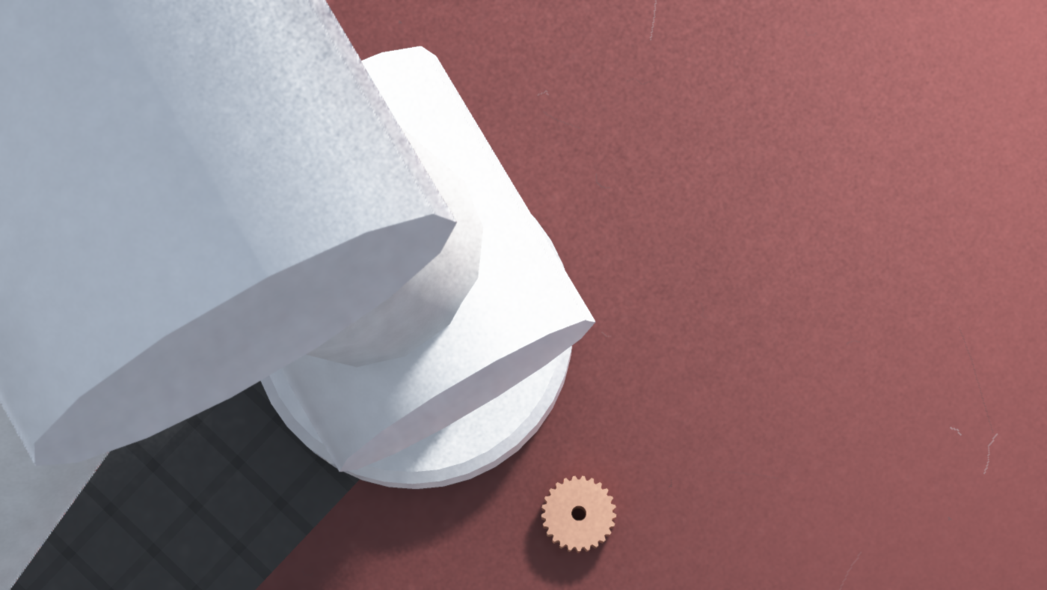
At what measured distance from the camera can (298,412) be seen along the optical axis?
2.700 feet

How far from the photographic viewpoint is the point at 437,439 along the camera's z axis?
821 millimetres

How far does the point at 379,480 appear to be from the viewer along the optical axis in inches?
32.40

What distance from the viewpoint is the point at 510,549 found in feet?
2.788

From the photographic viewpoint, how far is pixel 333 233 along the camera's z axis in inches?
15.34

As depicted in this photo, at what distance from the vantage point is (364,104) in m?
0.412

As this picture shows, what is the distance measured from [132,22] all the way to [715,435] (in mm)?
498

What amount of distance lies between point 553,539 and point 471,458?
46 millimetres

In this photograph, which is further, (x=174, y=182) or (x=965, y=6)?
(x=965, y=6)

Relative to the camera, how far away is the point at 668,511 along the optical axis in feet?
2.794

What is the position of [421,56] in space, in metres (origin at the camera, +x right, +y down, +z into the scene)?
(-0.031, -0.073, 0.689)

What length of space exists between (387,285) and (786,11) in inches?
18.29

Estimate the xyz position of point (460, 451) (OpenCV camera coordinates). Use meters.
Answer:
(-0.023, 0.057, 0.820)

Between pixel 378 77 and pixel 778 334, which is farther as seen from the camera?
pixel 778 334

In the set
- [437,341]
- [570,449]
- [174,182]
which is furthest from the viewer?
[570,449]

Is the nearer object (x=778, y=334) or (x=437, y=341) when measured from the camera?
(x=437, y=341)

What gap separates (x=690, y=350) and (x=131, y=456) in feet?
0.715

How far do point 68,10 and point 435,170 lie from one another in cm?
22.2

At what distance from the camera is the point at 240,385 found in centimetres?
46.2

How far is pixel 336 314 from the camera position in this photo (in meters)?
0.448

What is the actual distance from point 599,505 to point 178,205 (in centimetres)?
47.0

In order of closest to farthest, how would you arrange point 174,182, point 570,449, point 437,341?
point 174,182, point 437,341, point 570,449

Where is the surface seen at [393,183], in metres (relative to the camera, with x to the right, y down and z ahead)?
(-0.024, -0.020, 0.405)
